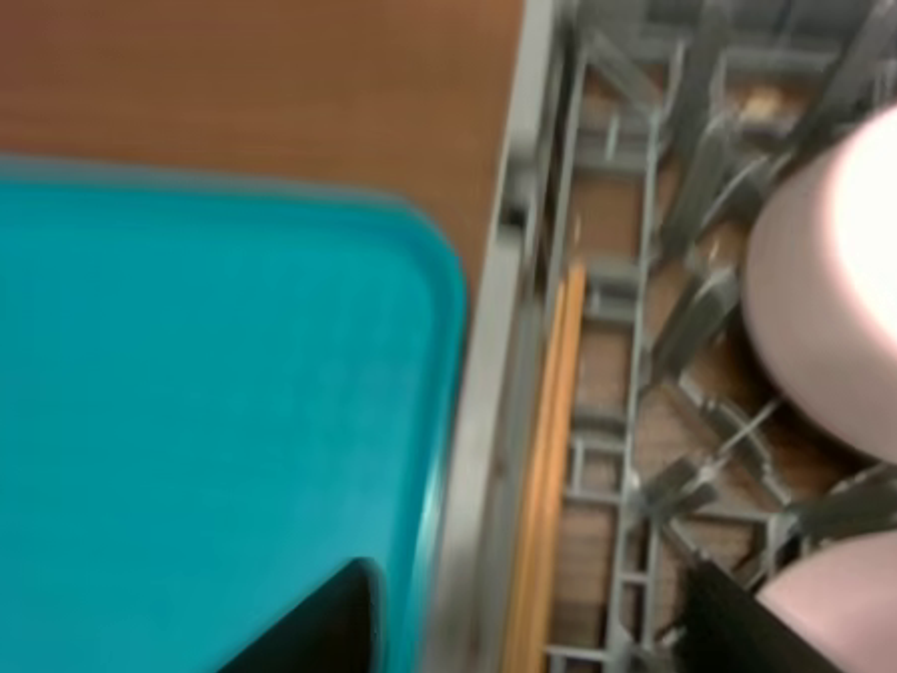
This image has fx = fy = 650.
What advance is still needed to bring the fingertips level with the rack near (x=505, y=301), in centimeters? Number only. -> 8.5
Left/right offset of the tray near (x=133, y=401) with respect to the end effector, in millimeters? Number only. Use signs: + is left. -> 164
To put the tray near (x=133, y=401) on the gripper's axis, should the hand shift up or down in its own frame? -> down
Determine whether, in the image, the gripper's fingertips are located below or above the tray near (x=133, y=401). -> below
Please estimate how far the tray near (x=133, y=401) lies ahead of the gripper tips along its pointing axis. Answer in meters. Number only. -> 0.161
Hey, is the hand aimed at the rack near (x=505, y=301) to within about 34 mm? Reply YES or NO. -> YES
